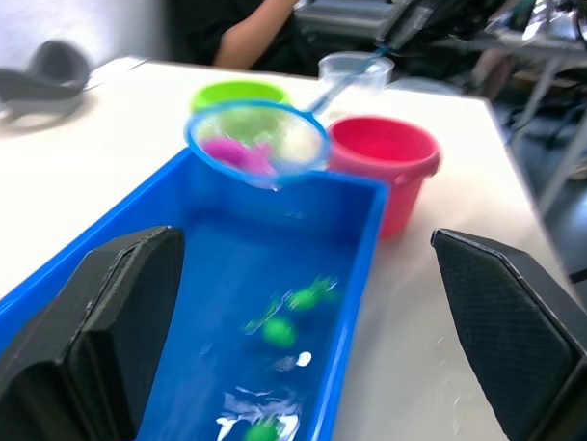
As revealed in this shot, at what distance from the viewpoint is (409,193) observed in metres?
0.347

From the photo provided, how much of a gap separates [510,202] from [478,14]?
295 millimetres

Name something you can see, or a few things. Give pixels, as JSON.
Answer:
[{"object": "clear cup", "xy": [356, 68]}]

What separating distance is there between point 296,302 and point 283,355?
0.040m

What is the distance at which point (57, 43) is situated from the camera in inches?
26.59

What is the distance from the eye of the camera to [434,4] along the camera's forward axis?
0.760ft

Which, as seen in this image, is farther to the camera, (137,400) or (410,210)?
(410,210)

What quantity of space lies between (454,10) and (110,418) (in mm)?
272

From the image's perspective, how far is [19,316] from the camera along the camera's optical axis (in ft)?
0.711

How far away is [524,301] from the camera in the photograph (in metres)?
0.065

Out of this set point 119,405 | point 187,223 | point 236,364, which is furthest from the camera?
point 187,223

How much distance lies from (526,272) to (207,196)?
0.334m

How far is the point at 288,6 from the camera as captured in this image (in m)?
0.922

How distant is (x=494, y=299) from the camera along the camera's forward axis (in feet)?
0.243

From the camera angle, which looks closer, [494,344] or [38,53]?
[494,344]

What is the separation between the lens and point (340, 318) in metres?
0.213

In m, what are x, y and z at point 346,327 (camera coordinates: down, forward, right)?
(0.058, 0.209, 0.029)

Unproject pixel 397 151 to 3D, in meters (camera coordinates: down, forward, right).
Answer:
(-0.076, 0.421, 0.115)
